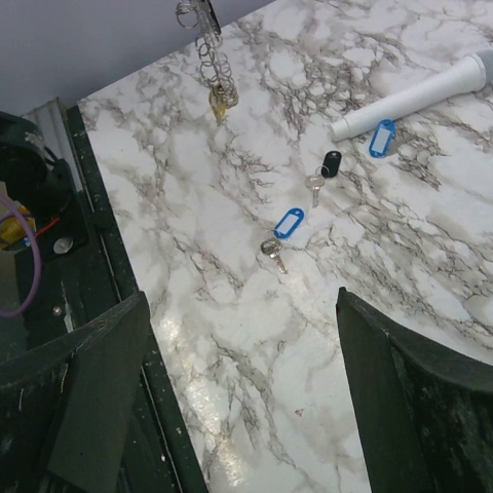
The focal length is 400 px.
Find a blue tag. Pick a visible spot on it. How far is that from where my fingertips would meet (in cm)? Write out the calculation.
Where the fingertips would meet: pixel (241, 302), depth: about 14.9 cm
Blue tag: pixel (384, 133), depth: about 51.5 cm
Ahead = object depth - fingertip depth = 51.5 - 14.9 = 36.6 cm
Right of the fingertips: about 16.8 cm
Down from the fingertips: about -16.8 cm
Straight-line distance = sqrt(ahead^2 + right^2 + down^2) = sqrt(36.6^2 + 16.8^2 + (-16.8)^2) = 43.6 cm
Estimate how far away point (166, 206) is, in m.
0.566
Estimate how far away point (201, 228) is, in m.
0.531
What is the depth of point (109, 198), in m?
0.602
